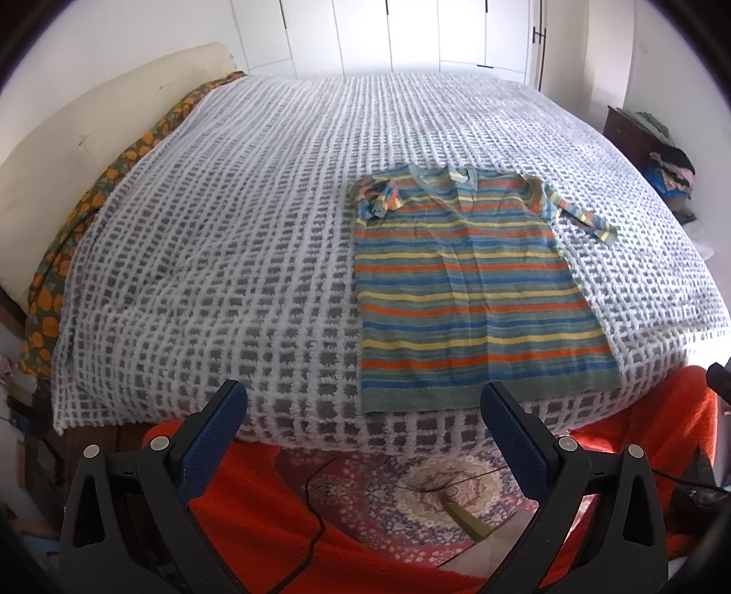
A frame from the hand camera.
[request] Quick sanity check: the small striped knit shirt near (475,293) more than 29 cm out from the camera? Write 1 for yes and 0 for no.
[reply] 1
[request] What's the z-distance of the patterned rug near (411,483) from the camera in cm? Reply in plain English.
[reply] The camera is 65.5 cm from the patterned rug near (411,483).
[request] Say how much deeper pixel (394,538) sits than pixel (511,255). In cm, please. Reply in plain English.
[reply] Pixel (394,538) is 13.6 cm farther back.
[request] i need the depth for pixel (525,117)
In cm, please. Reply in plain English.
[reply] Estimated at 78.4 cm.
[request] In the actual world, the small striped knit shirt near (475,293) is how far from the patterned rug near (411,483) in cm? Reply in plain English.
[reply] 58.3 cm
